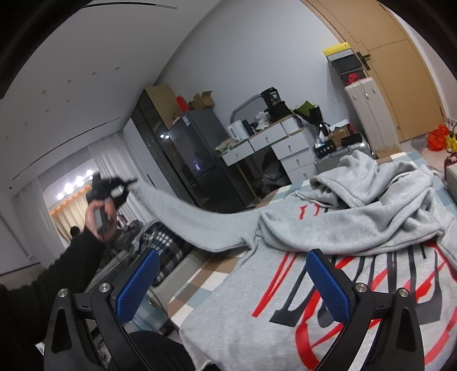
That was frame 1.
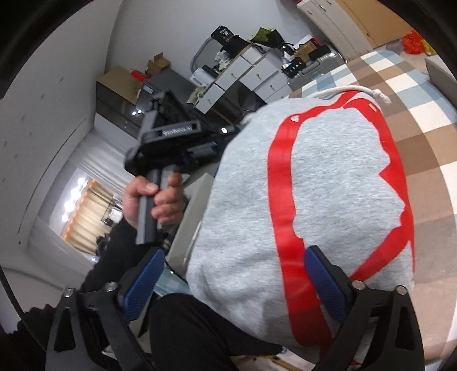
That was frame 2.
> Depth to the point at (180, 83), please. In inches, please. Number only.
69
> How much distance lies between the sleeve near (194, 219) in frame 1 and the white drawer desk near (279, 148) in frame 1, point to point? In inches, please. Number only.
50
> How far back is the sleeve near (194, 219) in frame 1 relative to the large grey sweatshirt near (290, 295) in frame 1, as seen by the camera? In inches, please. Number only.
10
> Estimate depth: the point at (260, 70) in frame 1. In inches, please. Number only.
63
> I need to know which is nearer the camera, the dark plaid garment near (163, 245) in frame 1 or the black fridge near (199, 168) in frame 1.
dark plaid garment
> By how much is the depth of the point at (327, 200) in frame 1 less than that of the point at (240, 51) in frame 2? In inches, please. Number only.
28
